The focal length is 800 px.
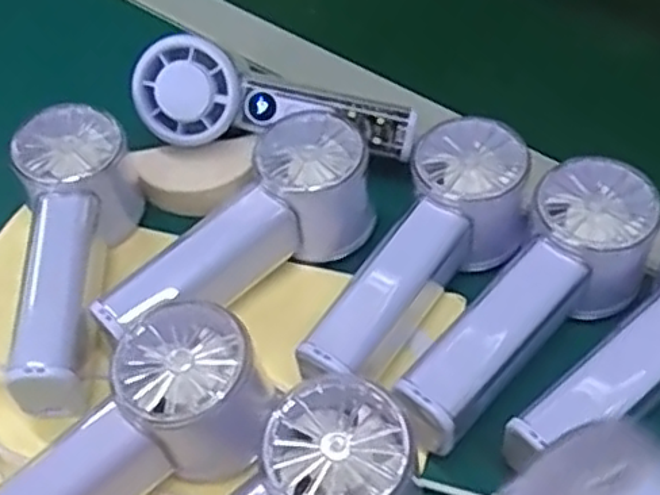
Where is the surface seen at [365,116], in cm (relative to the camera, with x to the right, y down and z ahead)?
(2.0, -7.2, 44.0)

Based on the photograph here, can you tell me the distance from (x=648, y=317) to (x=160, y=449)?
0.21m

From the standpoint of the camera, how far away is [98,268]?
39.3cm

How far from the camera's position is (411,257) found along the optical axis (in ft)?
1.19

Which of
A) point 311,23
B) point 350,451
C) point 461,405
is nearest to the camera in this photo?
point 350,451

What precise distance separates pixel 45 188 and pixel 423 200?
0.18 meters

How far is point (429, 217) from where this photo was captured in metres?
0.37

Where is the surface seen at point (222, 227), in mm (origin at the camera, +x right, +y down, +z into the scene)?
(-51, -9, 378)

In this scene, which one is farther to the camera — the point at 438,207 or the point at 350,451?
the point at 438,207

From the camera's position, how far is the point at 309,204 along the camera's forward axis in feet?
1.27

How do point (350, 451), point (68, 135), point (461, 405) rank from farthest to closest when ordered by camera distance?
point (68, 135), point (461, 405), point (350, 451)

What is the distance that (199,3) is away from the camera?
1.57 m

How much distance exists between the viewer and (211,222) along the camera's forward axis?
378 mm

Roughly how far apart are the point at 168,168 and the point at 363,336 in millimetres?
161

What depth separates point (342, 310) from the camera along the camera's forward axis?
0.35 m

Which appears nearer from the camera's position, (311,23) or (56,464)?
(56,464)

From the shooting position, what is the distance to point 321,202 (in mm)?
392

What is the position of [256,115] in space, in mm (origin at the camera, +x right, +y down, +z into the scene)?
(-40, -72, 438)

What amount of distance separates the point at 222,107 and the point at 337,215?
9.0cm

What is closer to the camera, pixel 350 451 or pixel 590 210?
pixel 350 451

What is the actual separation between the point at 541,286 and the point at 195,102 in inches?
8.12

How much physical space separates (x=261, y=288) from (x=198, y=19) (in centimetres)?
130.4

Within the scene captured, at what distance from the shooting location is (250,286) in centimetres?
39.5
